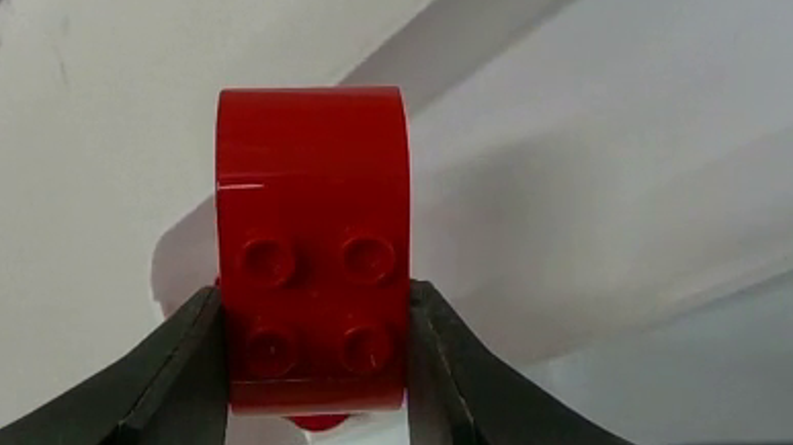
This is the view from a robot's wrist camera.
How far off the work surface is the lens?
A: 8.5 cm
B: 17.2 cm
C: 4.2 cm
B
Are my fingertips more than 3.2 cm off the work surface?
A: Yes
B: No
A
